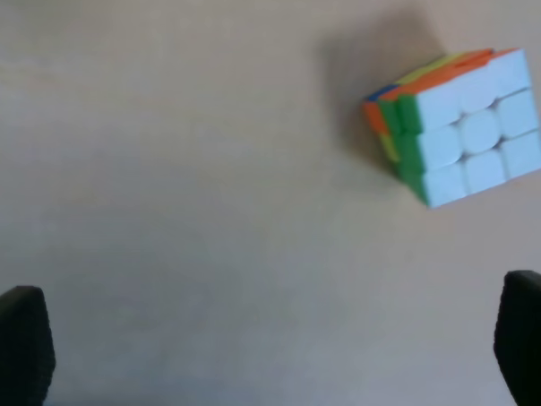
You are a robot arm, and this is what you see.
<question>The cube at (454, 124) — how far ahead of the fingertips along the approach axis in m? Return JSON.</question>
<answer>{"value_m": 0.13}</answer>
<question>To get my fingers lined up with the cube at (454, 124), which way and how far do I move sideways in m? Return JSON. Positive means right.</question>
<answer>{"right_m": 0.09}</answer>
